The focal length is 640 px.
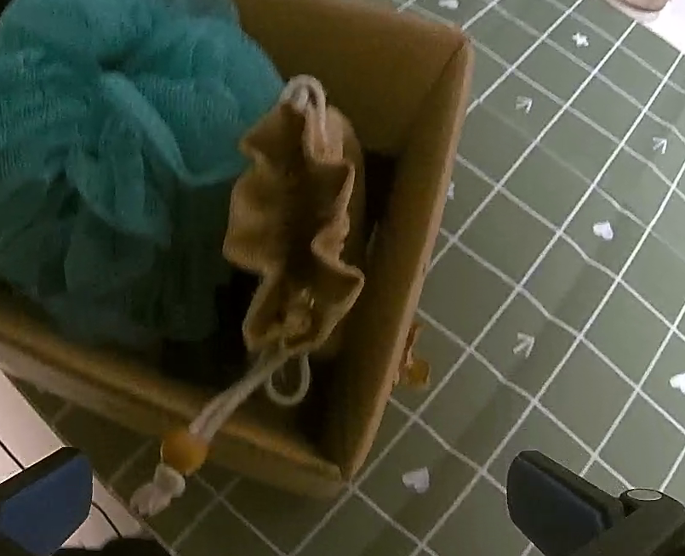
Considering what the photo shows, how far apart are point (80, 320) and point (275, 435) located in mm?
74

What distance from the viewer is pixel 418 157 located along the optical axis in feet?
0.766

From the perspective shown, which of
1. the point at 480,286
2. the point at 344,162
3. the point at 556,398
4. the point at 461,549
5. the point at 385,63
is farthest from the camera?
the point at 480,286

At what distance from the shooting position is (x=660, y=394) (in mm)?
332

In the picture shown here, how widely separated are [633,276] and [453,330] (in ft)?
0.403

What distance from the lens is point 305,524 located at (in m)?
0.295

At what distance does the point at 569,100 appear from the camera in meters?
0.413

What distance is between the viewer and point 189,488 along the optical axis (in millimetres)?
300

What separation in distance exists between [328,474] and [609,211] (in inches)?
11.63

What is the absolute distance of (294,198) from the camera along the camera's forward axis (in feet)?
0.530

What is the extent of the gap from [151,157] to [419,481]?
0.214 meters

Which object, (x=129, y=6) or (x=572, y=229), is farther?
(x=572, y=229)

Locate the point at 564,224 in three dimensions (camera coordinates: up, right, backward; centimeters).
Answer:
(3.3, 13.5, -37.2)

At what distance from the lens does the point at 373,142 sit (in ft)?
0.908

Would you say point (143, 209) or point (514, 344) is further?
point (514, 344)

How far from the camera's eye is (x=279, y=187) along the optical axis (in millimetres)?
161

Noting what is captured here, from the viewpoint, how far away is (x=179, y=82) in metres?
0.177

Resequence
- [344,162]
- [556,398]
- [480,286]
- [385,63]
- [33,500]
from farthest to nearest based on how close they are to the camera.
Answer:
[480,286] > [556,398] > [385,63] > [344,162] > [33,500]

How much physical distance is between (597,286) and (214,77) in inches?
10.44

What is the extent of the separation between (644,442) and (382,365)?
0.227m

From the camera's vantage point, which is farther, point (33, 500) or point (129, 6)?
point (129, 6)

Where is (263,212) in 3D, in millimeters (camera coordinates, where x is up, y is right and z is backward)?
(17, -20, -161)

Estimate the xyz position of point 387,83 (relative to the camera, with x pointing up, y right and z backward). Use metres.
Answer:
(0.077, 0.018, -0.244)
